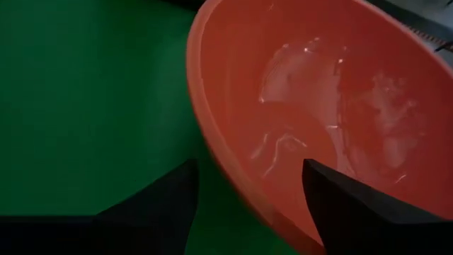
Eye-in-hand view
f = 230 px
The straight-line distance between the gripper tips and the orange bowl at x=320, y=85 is 141mm.
